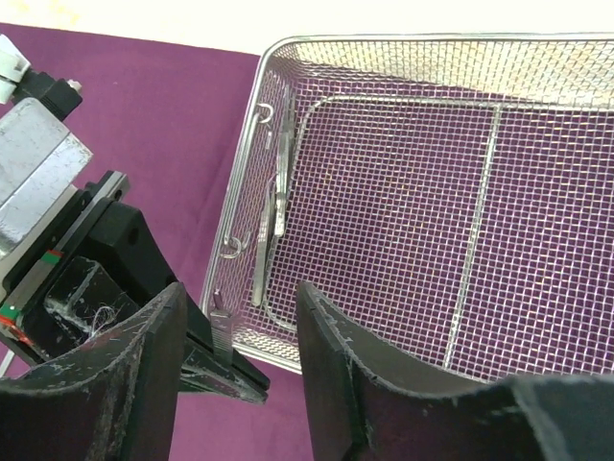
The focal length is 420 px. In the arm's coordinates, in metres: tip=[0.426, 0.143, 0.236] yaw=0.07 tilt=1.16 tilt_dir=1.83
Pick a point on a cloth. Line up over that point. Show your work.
Cloth: at (157, 119)
Where the gripper would land: (346, 318)
Gap right in the picture ≈ -0.193 m
Gap up in the picture ≈ 0.218 m
Picture right, in the arm's axes = (cos(yaw), sin(yaw)) = (cos(0.07), sin(0.07)) = (0.998, 0.070)
Picture up, in the arm's axes = (-sin(yaw), cos(yaw)) = (-0.070, 0.998)
Move = gap right · picture right + gap up · picture up = -0.193 · (0.998, 0.070) + 0.218 · (-0.070, 0.998) = (-0.208, 0.204) m
New position = tip + move = (0.426, 0.143) + (-0.208, 0.204) = (0.218, 0.347) m
Length of the move = √((-0.208)² + 0.204²) = 0.291 m
Lined up to begin with (within 0.02 m)? 0.291 ≥ 0.02, so no
